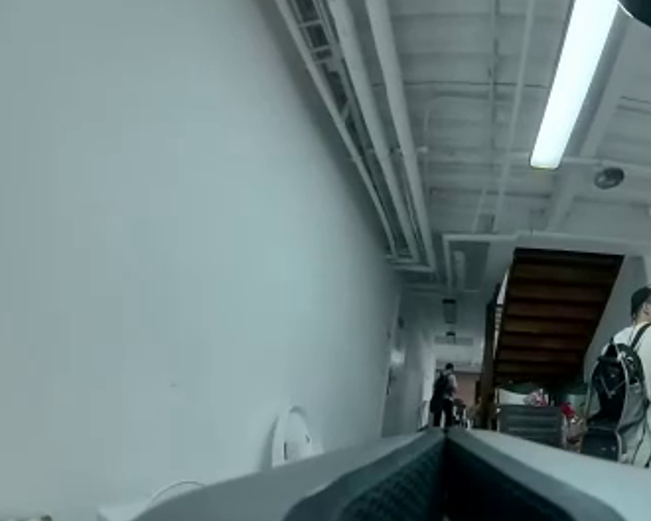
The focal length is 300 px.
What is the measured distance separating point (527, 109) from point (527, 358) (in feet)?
10.15

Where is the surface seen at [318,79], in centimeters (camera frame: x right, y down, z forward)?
(-7.9, -88.3, 141.3)

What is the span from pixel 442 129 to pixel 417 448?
2.14 meters

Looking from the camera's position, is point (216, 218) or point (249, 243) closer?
point (216, 218)

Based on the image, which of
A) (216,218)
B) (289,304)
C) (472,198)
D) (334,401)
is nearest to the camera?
(216,218)

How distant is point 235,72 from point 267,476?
1.35m

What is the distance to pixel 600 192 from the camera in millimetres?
1696

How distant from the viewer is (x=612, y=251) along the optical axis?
193.3cm

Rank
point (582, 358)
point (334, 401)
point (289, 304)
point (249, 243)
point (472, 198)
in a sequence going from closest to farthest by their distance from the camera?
point (249, 243) → point (289, 304) → point (334, 401) → point (472, 198) → point (582, 358)

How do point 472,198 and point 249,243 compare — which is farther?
point 472,198

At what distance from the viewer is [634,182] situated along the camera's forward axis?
4.786ft

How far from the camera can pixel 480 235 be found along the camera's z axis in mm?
2339

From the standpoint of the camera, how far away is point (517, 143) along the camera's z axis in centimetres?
167.0

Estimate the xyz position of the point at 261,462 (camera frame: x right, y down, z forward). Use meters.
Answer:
(-0.358, 0.927, 1.296)

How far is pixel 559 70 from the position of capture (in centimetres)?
91.3

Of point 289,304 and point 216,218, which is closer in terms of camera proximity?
point 216,218

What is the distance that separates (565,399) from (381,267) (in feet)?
8.00

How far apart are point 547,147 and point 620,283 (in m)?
2.15

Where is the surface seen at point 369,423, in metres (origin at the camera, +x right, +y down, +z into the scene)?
(0.357, 1.609, 2.722)

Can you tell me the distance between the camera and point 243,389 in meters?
1.25

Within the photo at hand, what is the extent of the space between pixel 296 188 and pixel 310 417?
4.308ft

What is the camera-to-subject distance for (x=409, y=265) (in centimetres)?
307.8

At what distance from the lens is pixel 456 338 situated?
3.60m
